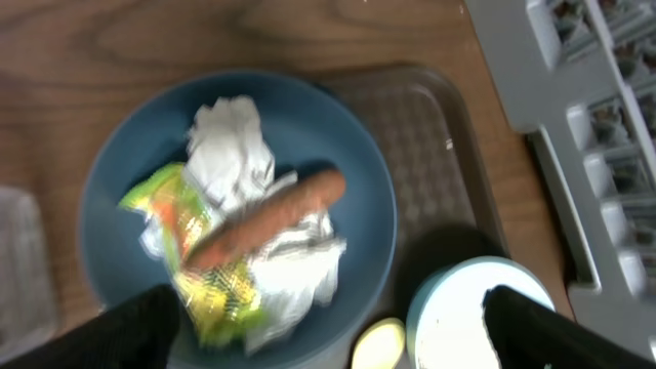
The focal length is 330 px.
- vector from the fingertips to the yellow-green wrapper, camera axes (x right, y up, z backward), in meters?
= -0.084, -0.043, -0.130
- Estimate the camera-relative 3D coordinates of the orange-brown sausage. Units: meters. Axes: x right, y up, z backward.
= -0.043, -0.023, -0.231
